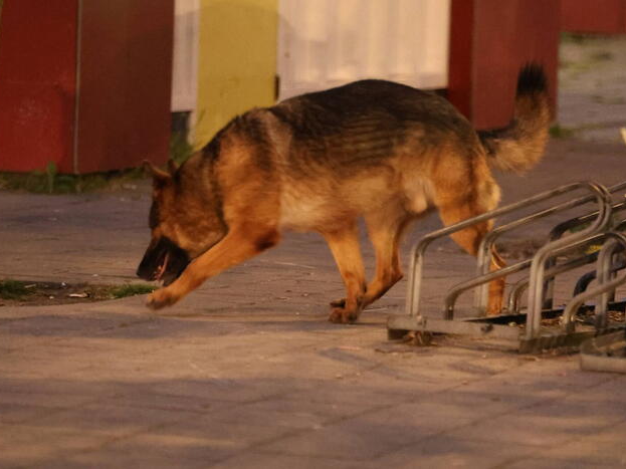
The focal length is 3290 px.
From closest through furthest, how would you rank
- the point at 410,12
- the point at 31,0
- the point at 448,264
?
the point at 448,264 → the point at 31,0 → the point at 410,12

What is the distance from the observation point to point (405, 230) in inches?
652

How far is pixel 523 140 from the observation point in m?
16.7

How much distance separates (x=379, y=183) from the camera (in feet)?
51.5

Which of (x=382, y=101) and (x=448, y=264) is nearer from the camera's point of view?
(x=382, y=101)

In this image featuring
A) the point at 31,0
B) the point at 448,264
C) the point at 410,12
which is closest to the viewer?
the point at 448,264

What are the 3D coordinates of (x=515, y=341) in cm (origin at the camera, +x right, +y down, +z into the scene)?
(89, 47, 1438)

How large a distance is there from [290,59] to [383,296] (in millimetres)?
12636

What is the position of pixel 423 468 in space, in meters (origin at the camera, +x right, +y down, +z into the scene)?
(0.34, 0.73, 10.24)

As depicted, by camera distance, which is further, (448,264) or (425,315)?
(448,264)

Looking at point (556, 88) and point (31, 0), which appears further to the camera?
point (556, 88)

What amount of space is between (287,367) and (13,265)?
5.71 metres

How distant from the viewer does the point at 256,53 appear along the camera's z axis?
29057mm

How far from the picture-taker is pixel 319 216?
15.8 metres

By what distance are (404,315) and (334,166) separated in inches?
67.5

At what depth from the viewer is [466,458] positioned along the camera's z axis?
10473 millimetres

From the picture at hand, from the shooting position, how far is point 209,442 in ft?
35.2

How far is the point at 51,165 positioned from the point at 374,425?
13.6 meters

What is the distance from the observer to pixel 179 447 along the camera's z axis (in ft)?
34.8

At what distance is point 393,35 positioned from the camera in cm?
3301

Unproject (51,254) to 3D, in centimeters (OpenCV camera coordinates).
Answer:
(-156, 12, 1960)

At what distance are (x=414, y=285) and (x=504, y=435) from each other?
3.09 meters

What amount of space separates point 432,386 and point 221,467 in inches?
104
